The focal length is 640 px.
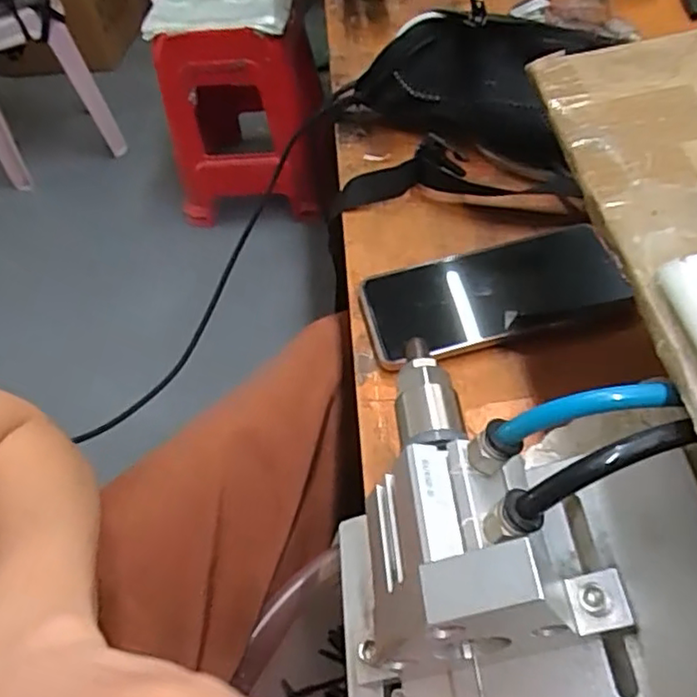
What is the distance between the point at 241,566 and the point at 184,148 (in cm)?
136.3

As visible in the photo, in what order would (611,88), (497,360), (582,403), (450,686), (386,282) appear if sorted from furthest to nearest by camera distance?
(386,282), (497,360), (611,88), (450,686), (582,403)

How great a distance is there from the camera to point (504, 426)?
0.221m

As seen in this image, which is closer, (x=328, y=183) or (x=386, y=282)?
(x=386, y=282)

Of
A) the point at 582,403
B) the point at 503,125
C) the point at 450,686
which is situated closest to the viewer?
the point at 582,403

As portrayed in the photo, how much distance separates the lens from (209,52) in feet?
4.720

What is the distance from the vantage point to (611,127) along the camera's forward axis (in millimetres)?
288

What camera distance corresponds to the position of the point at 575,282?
16.12 inches

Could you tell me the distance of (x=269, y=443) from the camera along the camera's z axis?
0.462 metres

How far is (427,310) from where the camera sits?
0.406 metres

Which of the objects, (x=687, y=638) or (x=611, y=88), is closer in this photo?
(x=687, y=638)

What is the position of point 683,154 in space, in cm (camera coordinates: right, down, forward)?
(14.4, -8.3, 26.7)

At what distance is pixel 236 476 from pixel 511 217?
27.2 cm

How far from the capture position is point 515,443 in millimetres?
222

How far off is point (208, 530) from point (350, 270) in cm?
20.3

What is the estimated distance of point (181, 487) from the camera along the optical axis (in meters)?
0.446

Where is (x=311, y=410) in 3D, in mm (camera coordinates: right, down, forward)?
(-27, 46, 475)

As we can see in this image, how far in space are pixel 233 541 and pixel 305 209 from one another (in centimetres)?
130.8

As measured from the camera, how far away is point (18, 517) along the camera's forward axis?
0.965ft

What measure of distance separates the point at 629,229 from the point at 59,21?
6.444 ft

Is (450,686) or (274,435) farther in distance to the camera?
(274,435)

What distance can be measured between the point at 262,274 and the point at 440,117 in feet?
4.285

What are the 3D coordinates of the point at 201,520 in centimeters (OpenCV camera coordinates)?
(-9.9, 11.7, 44.1)
